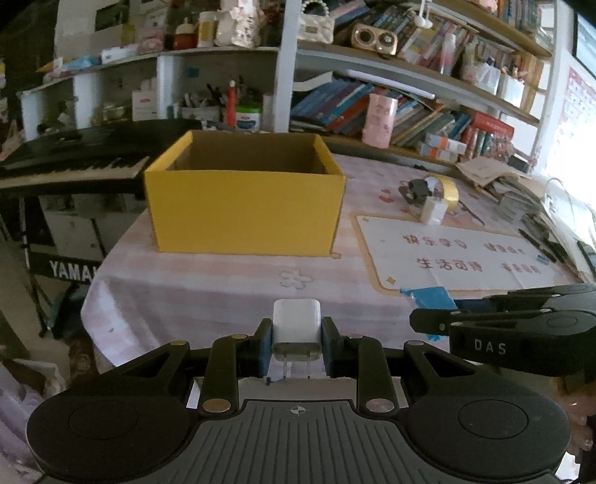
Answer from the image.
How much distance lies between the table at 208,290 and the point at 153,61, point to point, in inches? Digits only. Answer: 39.8
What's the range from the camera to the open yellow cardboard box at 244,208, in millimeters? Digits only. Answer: 301
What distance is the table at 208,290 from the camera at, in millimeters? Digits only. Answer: 291
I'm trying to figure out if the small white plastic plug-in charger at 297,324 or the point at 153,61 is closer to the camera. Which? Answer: small white plastic plug-in charger at 297,324
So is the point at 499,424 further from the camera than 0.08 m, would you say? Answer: no
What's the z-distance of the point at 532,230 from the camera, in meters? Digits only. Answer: 0.547
